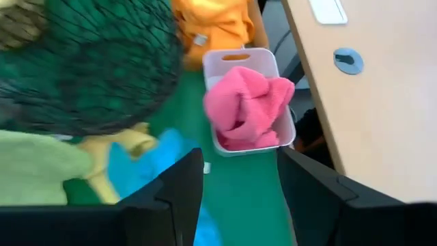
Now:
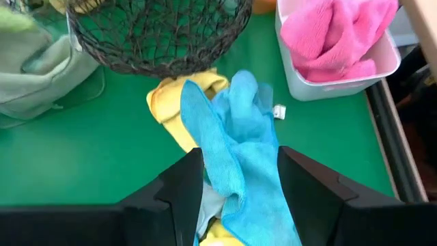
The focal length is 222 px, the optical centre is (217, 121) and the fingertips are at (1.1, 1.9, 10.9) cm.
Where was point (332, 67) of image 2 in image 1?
[243, 138]
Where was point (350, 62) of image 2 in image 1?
[258, 134]
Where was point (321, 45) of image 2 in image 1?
[233, 121]
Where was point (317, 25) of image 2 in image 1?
[229, 106]
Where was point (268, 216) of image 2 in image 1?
out of view
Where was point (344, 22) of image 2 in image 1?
[250, 106]
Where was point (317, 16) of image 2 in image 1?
[228, 99]
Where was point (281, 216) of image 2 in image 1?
out of view
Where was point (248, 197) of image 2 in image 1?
out of view
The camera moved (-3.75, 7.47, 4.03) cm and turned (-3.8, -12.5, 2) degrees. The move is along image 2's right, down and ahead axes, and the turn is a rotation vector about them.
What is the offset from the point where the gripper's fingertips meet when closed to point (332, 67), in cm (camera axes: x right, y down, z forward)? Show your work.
Match in image 1: (243, 138)
Lens distortion: small
Corrected for the turn = (243, 138) rotated by (3.8, 12.5, -2) degrees = (294, 122)
Parallax in y = 122 - 67 = 55 px
Pixels from centre = 122 - 121 = 1 px
Depth = (focal length * move down - pixels from centre * move ahead) / parallax = (222 * 7.47 - 1 * 4.03) / 55 = (1658.34 - 4.03) / 55 = 1654.31 / 55 = 30.1 cm
Right of the camera ≈ 15.7 cm
Down from the camera ≈ -7.5 cm
Offset = (right, down, depth) - fingertips = (15.7, -7.5, 30.1) - (1.1, 1.9, 10.9) = (14.6, -9.4, 19.2) cm
Would the fingertips close on that exact spot? no
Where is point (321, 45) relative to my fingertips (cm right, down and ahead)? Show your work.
Match in image 1: (233, 121)
Lens distortion: small
Corrected for the turn = (233, 121) rotated by (3.8, 12.5, -2) degrees = (283, 104)
Parallax in y = 104 - 45 = 59 px
Pixels from centre = 104 - 121 = -17 px
Depth = (focal length * move down - pixels from centre * move ahead) / parallax = (222 * 7.47 - (-17) * 4.03) / 59 = (1658.34 - (-68.51)) / 59 = 1726.85 / 59 = 29.3 cm
Right of the camera ≈ 13.9 cm
Down from the camera ≈ -10.2 cm
Offset = (right, down, depth) - fingertips = (13.9, -10.2, 29.3) - (1.1, 1.9, 10.9) = (12.8, -12.1, 18.4) cm
Would the fingertips close on that exact spot? no
